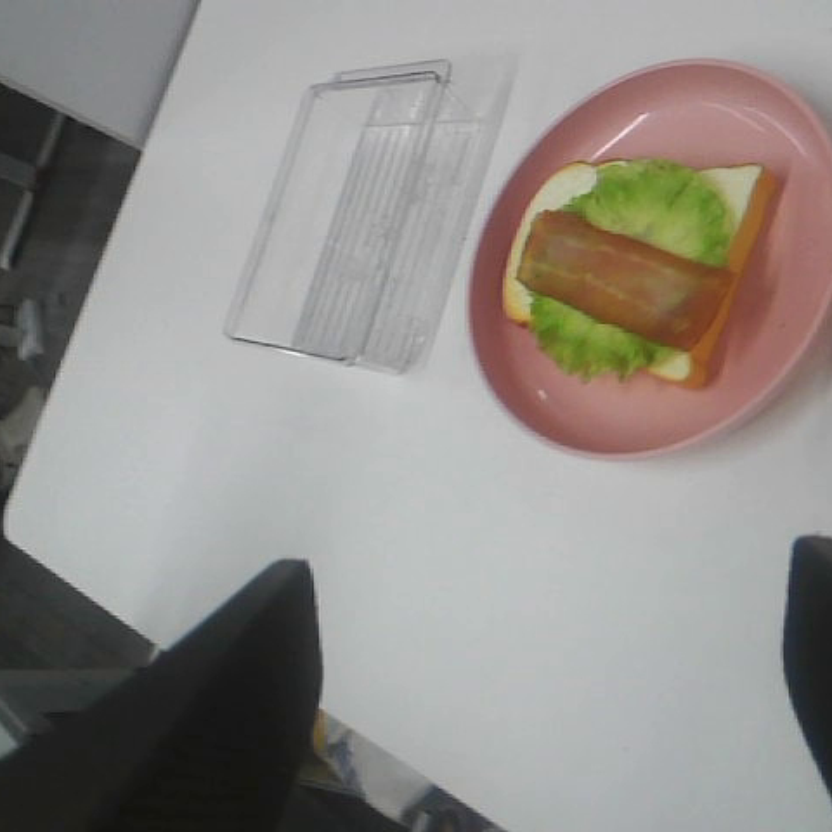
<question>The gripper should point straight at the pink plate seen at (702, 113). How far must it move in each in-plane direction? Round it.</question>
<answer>Right 9cm, up 4cm</answer>
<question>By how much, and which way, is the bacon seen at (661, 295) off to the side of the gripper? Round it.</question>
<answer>Right 7cm</answer>
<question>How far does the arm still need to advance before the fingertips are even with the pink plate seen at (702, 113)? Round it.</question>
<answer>37cm</answer>
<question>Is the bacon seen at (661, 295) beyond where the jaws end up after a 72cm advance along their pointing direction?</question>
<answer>Nope</answer>
